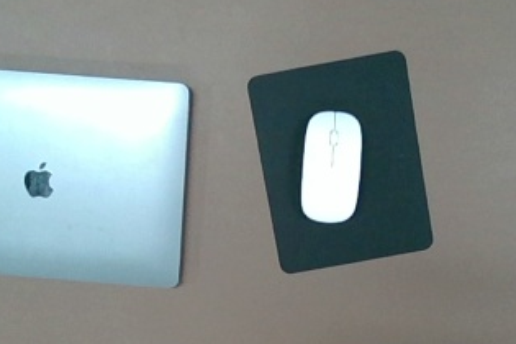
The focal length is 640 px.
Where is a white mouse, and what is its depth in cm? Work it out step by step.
Position in the image: (333, 156)
Endpoints: (331, 110), (331, 221)
Size in pixels = 221 - 110 = 111 px
True size ≈ 11.3 cm
Depth = focal length · true size / size in pixels = 640 · 11.3 / 111 = 65.2 cm
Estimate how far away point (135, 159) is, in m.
0.651
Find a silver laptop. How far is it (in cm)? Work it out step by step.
Position in the image: (33, 174)
Endpoints: (28, 275), (43, 74)
Size in pixels = √((43 - 28)² + (275 - 74)²) = 202 px
True size ≈ 20.9 cm
Depth = focal length · true size / size in pixels = 640 · 20.9 / 202 = 66.2 cm
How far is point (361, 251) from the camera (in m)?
0.675
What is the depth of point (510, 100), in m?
0.654
